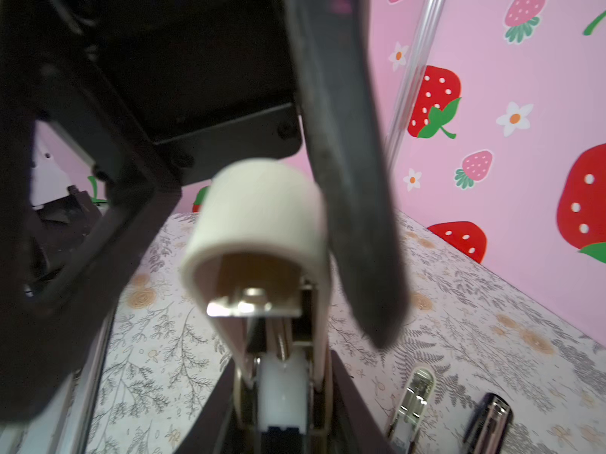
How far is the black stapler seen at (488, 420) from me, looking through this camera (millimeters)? Around 283 mm
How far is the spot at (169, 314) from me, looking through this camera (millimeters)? Around 350 mm
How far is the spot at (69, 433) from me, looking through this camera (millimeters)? Around 226 mm
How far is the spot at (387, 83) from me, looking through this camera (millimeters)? Around 730 mm
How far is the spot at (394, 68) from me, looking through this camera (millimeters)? Around 720 mm
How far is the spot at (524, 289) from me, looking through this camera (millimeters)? Around 564 mm
